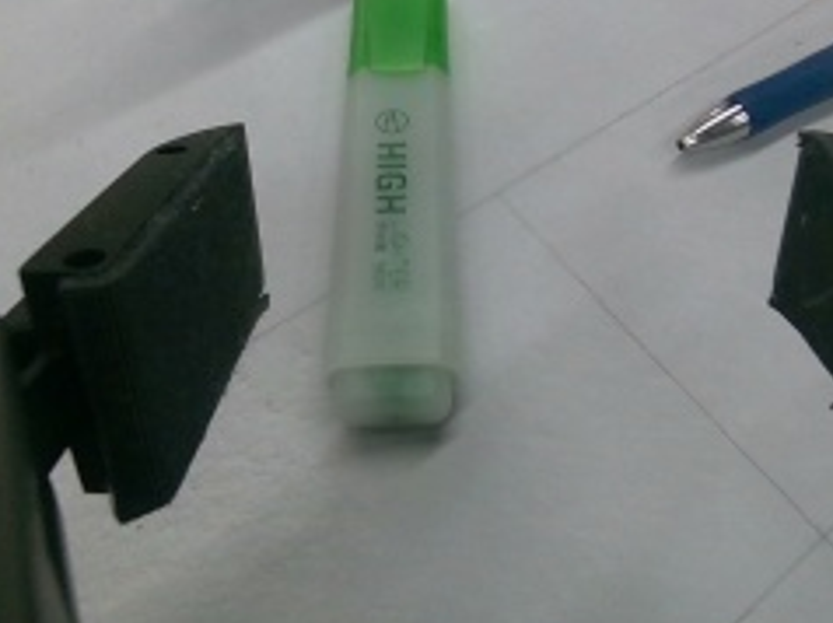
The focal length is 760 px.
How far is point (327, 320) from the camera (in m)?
0.15
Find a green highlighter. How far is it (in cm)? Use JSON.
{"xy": [397, 197], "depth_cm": 15.3}
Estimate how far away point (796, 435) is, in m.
0.14
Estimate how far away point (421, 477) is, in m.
0.14
